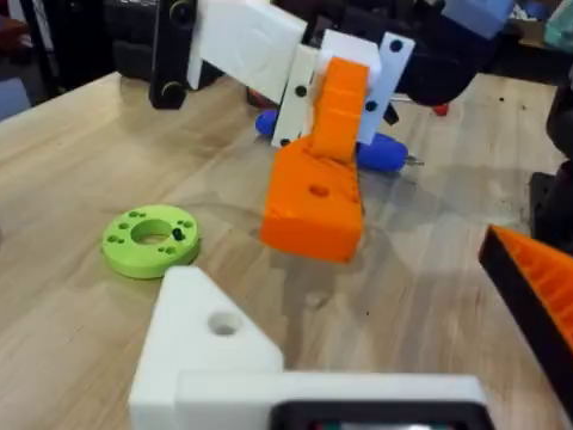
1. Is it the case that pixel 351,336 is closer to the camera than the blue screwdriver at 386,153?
yes
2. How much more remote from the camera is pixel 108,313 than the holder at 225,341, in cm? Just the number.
22.6
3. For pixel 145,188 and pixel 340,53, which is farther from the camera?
pixel 145,188
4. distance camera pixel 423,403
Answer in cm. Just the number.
9.8
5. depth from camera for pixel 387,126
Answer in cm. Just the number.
66.4
